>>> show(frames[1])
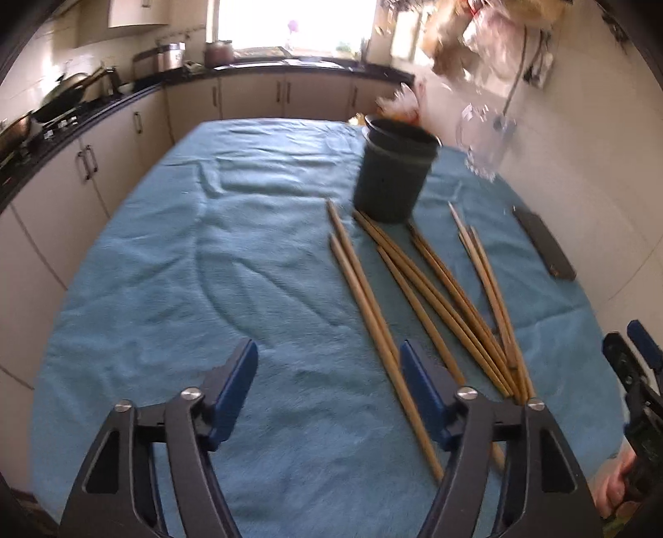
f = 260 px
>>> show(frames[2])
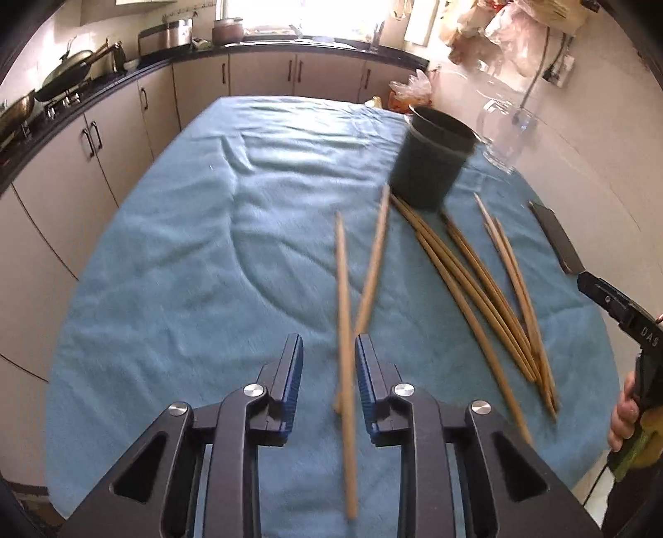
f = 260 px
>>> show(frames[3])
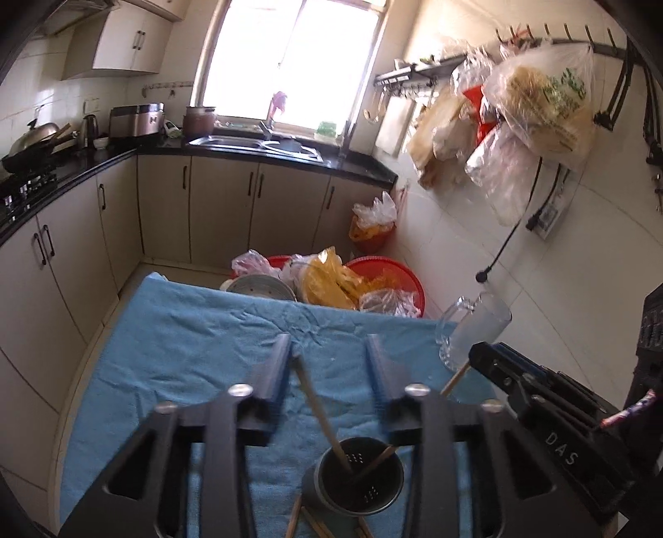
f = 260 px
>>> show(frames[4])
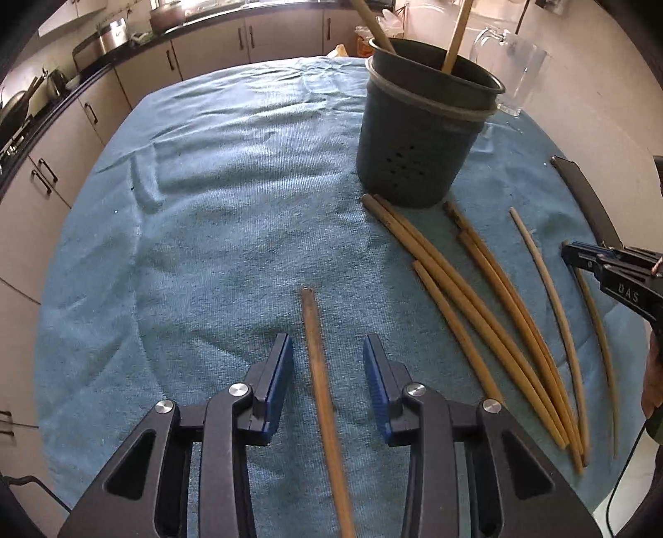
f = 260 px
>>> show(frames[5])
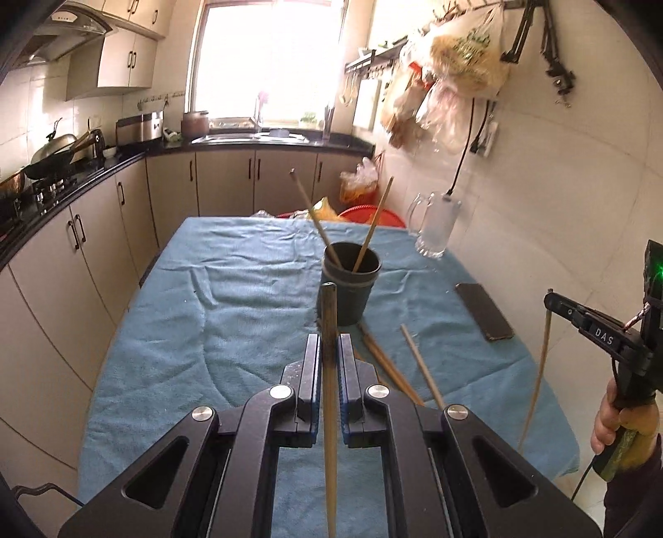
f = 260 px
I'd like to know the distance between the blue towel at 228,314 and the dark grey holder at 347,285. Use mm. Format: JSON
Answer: {"estimate_mm": 183}
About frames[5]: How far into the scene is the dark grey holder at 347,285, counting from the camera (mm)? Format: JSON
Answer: {"estimate_mm": 332}
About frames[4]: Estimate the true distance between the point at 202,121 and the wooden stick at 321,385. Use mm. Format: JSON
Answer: {"estimate_mm": 282}
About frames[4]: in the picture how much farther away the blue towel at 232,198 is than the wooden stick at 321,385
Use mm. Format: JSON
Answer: {"estimate_mm": 50}
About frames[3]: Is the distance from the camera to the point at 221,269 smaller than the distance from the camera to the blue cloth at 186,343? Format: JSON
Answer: {"estimate": false}
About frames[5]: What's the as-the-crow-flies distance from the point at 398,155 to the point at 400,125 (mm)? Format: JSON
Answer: {"estimate_mm": 176}
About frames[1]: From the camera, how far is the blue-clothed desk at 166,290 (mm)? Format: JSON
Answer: {"estimate_mm": 184}
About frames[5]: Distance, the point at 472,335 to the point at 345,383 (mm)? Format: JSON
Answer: {"estimate_mm": 409}
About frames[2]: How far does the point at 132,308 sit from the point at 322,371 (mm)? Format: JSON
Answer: {"estimate_mm": 152}
